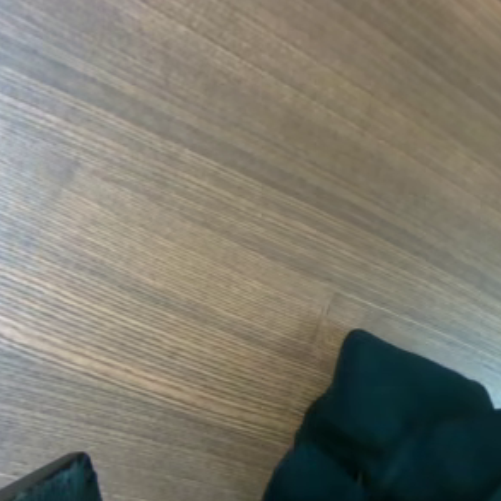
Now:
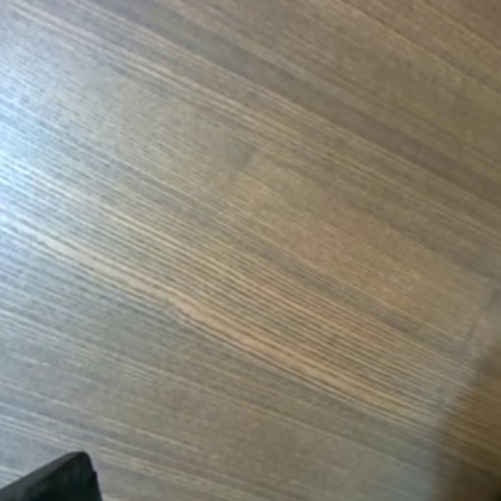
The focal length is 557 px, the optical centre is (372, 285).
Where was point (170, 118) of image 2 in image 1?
out of view
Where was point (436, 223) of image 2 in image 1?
[274, 232]
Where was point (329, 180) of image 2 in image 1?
[161, 194]
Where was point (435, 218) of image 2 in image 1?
[272, 227]
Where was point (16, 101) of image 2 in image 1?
out of view
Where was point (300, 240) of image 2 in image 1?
[133, 255]
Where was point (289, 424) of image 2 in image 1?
[133, 442]
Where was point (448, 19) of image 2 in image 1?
[275, 38]
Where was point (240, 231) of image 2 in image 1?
[66, 249]
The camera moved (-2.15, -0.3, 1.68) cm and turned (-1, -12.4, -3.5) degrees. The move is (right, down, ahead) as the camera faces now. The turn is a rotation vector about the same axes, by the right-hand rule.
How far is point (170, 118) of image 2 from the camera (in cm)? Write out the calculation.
In image 1: out of view, so can't triangulate
Estimated depth ≈ 28.7 cm
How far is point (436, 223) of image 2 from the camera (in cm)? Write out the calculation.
In image 1: (274, 232)
Lens distortion: small
Without the rotation = (274, 232) rotated by (1, 12.4, 3.5) degrees = (399, 221)
Shift in x = 399 − 436 = -37 px
Pixels from centre = 399 − 372 = 27 px
Depth = (focal length × move right − pixels from centre × move ahead) / shift = (557 × (-2.15) − 27 × 1.68) / (-37) = (-1197.55 − 45.36) / (-37) = -1242.91 / (-37) = 33.6 cm
